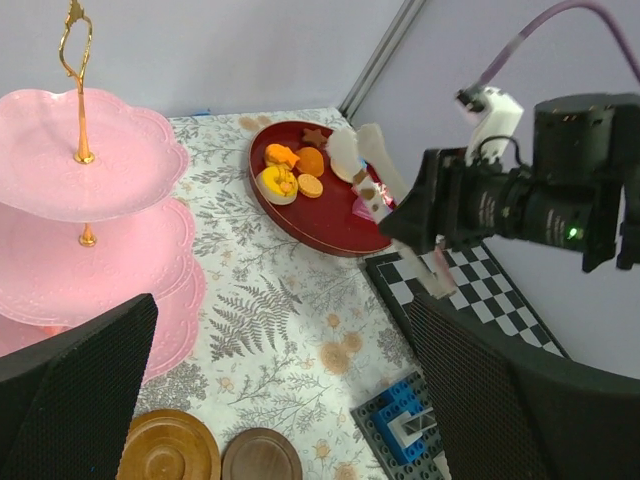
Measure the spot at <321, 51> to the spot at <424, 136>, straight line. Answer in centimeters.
Somewhere around 27.0 centimetres.
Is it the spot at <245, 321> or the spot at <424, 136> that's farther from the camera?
The spot at <424, 136> is more distant.
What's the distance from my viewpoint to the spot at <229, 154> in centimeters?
Maybe 70.9 centimetres.
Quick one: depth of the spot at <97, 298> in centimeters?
Somewhere near 35.5 centimetres.
